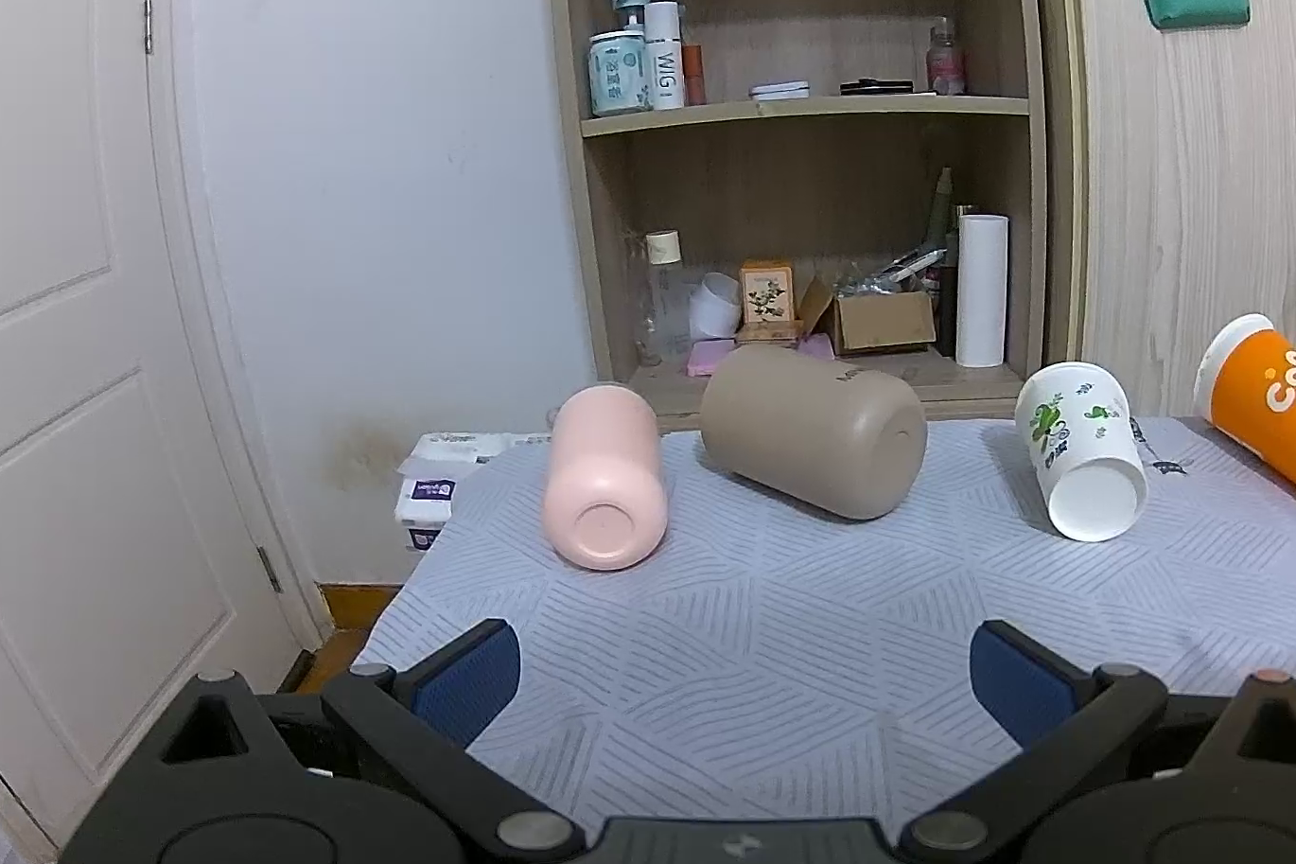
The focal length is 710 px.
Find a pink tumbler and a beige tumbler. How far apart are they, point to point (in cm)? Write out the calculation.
Pink tumbler: pixel (604, 494), depth: about 31.4 cm
Beige tumbler: pixel (831, 434), depth: about 33.3 cm
Gap across the image: about 10.7 cm
Depth gap = 33.3 - 31.4 = 1.9 cm
Distance = sqrt(gap across the image^2 + depth gap^2) = sqrt(10.7^2 + 1.9^2) = 10.9 cm
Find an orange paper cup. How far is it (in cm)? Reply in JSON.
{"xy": [1261, 391], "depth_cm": 35.5}
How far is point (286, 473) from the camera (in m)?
1.222
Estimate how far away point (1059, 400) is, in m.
0.342
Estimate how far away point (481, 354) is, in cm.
111.3
